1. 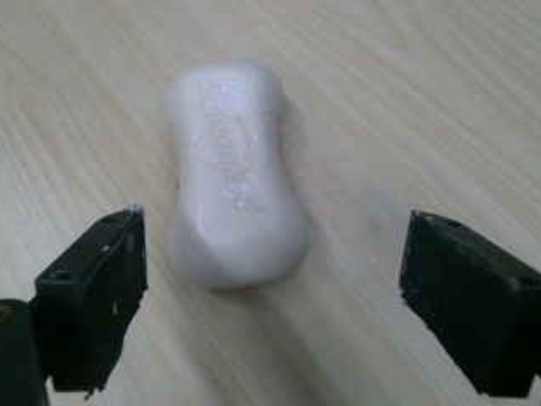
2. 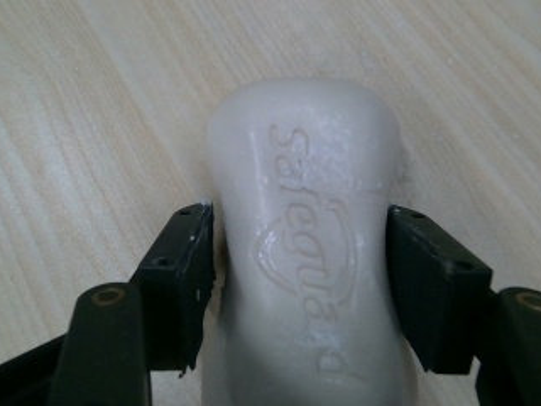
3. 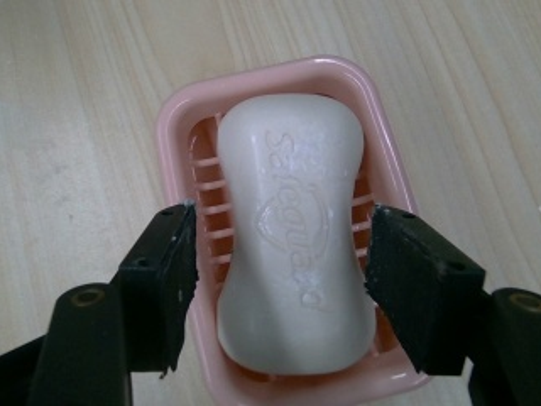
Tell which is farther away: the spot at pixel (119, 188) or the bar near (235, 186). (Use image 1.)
That's the spot at pixel (119, 188).
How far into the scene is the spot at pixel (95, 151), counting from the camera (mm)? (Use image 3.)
Looks like 162mm.
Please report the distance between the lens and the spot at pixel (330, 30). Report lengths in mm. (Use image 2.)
The depth is 125mm.
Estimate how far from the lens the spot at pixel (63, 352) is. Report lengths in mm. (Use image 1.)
The spot at pixel (63, 352) sits about 64mm away.
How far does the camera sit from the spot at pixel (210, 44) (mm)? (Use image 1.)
About 186mm.
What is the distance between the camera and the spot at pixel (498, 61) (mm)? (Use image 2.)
That's 124mm.
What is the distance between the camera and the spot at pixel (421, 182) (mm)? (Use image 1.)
It's about 167mm away.
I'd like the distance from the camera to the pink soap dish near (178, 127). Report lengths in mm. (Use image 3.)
Depth: 132mm.
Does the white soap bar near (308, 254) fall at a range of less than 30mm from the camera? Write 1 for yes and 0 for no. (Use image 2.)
0
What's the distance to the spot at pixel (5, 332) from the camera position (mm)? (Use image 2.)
Depth: 105mm.
